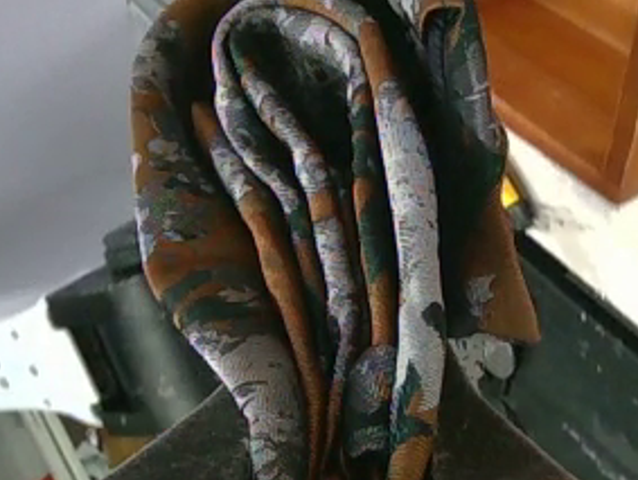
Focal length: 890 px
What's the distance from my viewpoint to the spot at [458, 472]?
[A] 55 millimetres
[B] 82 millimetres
B
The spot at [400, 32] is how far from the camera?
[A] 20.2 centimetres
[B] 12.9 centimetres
B
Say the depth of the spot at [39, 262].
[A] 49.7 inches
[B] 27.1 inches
B
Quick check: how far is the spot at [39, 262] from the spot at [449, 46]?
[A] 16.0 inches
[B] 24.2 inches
B
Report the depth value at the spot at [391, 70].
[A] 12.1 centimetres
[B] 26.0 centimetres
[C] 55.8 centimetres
A
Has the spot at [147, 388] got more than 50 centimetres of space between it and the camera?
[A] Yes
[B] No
B
